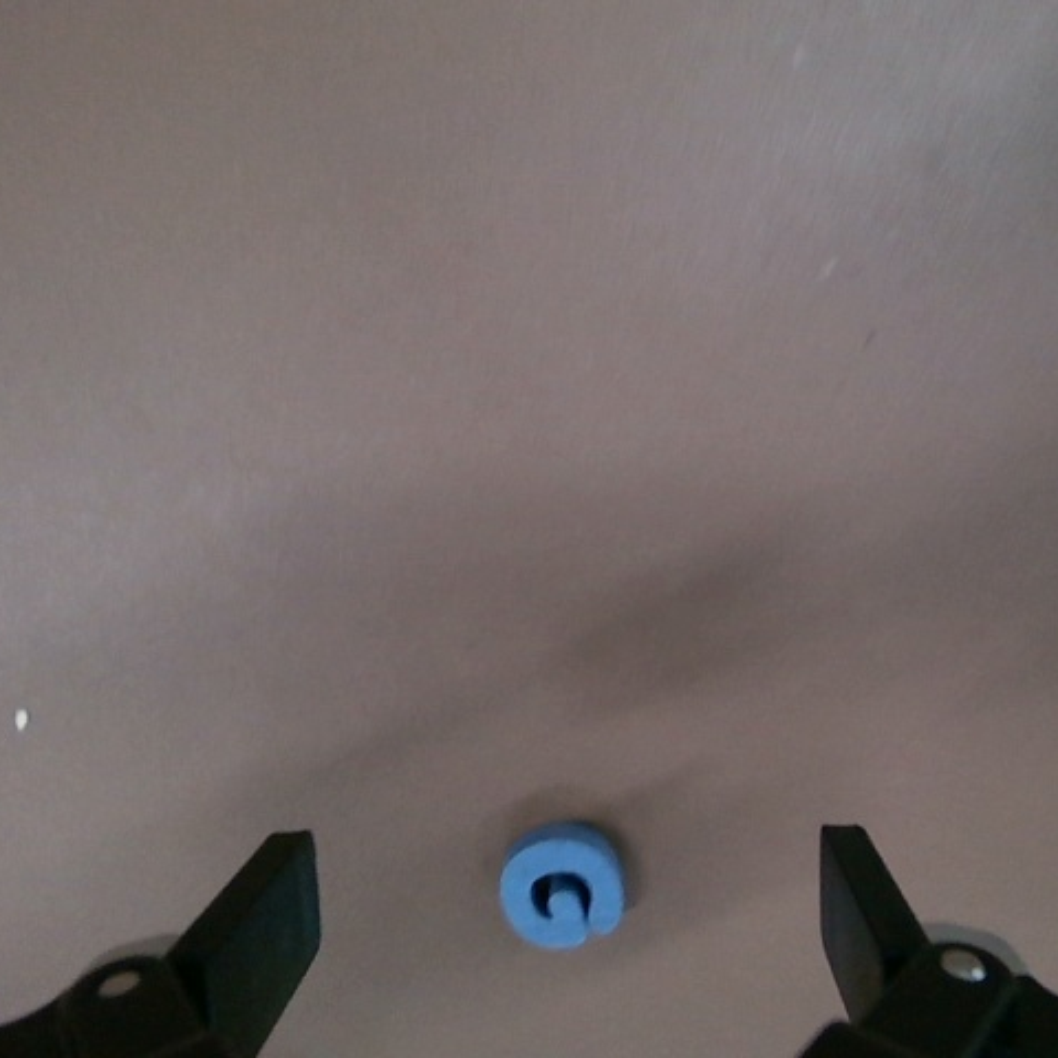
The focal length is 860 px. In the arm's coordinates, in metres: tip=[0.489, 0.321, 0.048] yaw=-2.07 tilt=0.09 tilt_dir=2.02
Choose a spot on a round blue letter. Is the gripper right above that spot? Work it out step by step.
Round blue letter: pixel (560, 882)
Spot straight below the gripper: (590, 729)
Error right in the picture ~ -0.008 m
Error up in the picture ~ -0.040 m
Picture right, in the arm's axes = (cos(yaw), sin(yaw)) = (cos(-2.07), sin(-2.07)) = (-0.479, -0.878)
Picture up, in the arm's axes = (-sin(yaw), cos(yaw)) = (0.878, -0.479)
Move = error right * picture right + error up * picture up = -0.008 * (-0.479, -0.878) + (-0.040) * (0.878, -0.479) = (-0.031, 0.026) m
Goal = tip + move = (0.489, 0.321) + (-0.031, 0.026) = (0.458, 0.347) m
Length of the move = sqrt((-0.031)**2 + 0.026**2) = 0.040 m
Lined up (within 0.02 m)? 0.040 >= 0.02, so no
